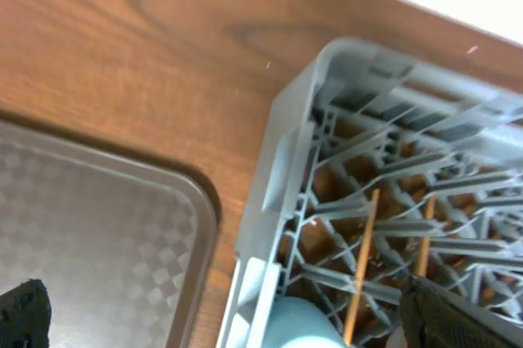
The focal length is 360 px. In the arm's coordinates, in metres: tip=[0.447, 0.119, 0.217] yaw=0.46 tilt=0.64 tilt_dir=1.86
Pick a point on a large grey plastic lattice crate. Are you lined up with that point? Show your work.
Large grey plastic lattice crate: at (389, 124)
Going straight down, the gripper lands at: (186, 268)
Error right in the image ≈ 0.186 m
Error up in the image ≈ 0.131 m
Image right, in the arm's axes = (cos(yaw), sin(yaw)) = (cos(0.46), sin(0.46)) = (0.896, 0.444)
Image up, in the arm's axes = (-sin(yaw), cos(yaw)) = (-0.444, 0.896)
Move = error right · image right + error up · image up = 0.186 · (0.896, 0.444) + 0.131 · (-0.444, 0.896) = (0.108, 0.200) m
Target = tip + move = (0.447, 0.119) + (0.108, 0.200) = (0.555, 0.319) m
Length of the move = √(0.108² + 0.200²) = 0.227 m
Lined up (within 0.02 m)? 0.227 ≥ 0.02, so no
